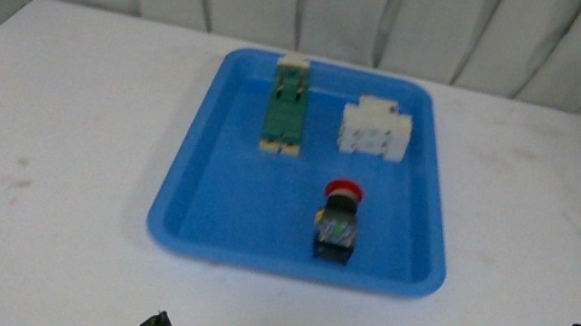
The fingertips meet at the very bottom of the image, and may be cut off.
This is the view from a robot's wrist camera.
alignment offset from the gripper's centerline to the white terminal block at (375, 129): 5 cm right, 11 cm down
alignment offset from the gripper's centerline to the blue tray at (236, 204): 9 cm left, 15 cm down
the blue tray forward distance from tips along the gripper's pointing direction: 33 cm
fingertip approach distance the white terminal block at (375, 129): 42 cm
